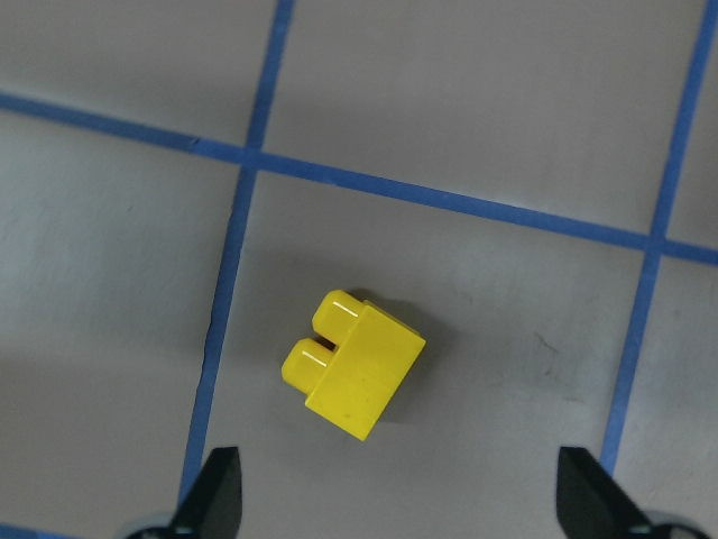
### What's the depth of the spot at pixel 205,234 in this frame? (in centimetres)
29.0cm

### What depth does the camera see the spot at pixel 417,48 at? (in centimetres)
29.0cm

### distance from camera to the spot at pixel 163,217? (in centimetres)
28.9cm

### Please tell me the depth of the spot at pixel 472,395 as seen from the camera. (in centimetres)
29.8cm

